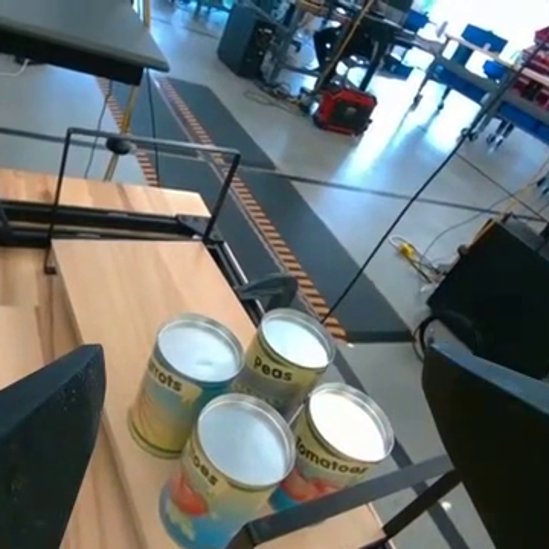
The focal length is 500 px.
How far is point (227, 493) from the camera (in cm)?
30.1
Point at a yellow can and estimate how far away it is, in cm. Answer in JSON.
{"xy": [292, 349], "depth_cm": 40.5}
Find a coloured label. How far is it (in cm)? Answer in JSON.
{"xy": [206, 505], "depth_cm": 31.4}
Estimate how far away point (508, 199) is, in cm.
419.4
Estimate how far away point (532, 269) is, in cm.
213.6
